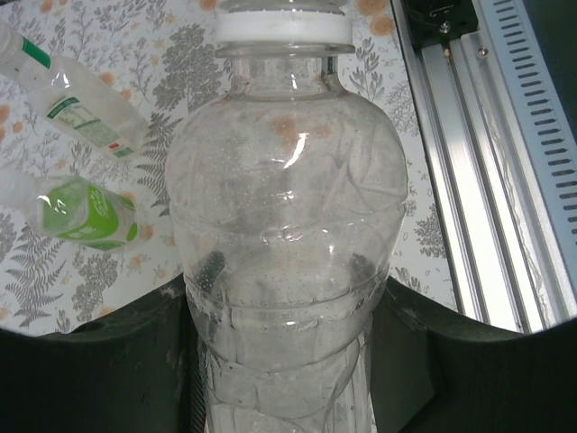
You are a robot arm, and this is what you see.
The range from the camera to the surface at (x=545, y=300) is 11.8 inches.
As for the surface at (x=474, y=282) and the surface at (x=397, y=390), the farther away is the surface at (x=474, y=282).
Straight-line distance, the surface at (x=397, y=390) to the surface at (x=474, y=282): 10.9 inches.
The difference in camera distance, the surface at (x=210, y=77) minus the surface at (x=303, y=345), is 15.8 inches.
The scene depth at the surface at (x=166, y=414) is 3.2 inches.
The camera sees the surface at (x=243, y=81) at a depth of 2.9 inches.
